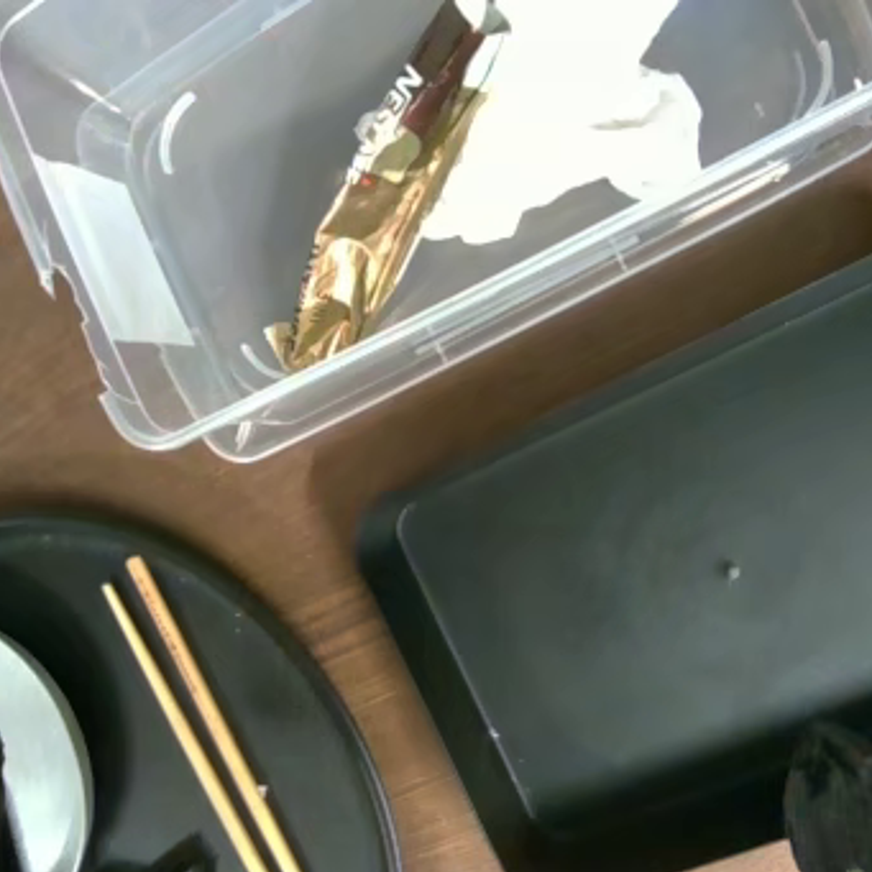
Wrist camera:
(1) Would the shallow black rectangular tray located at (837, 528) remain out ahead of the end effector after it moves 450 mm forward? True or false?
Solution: false
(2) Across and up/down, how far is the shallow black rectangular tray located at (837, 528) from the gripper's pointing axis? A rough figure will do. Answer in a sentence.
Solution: It's 180 mm right and 94 mm down.
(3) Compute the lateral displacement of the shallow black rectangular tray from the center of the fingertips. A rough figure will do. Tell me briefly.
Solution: Just about 180 mm right.
